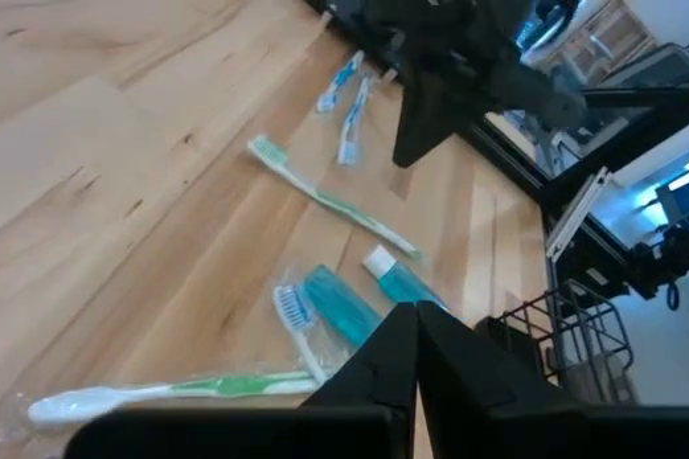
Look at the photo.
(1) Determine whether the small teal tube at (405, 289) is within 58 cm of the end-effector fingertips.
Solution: yes
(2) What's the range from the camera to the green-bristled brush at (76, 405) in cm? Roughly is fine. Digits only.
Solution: 19
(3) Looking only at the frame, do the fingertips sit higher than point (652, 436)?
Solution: yes
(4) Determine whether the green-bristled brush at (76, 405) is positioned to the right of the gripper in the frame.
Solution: no
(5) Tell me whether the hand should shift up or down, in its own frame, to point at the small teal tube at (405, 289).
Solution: down
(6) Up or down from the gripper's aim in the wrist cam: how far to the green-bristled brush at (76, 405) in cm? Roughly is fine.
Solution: down: 8
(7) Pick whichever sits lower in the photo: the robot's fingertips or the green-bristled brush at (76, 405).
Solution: the green-bristled brush at (76, 405)
